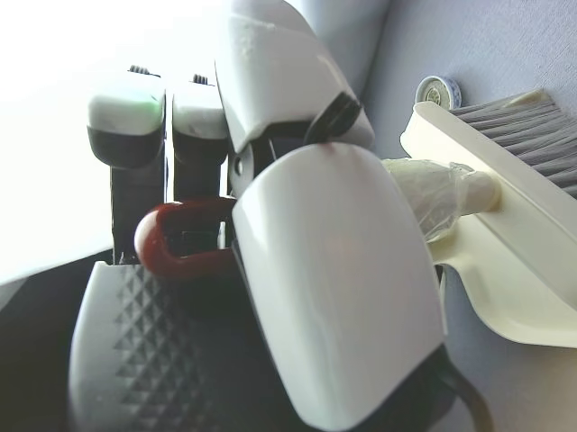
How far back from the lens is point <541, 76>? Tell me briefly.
Point <541, 76> has a depth from the camera of 0.166 meters.

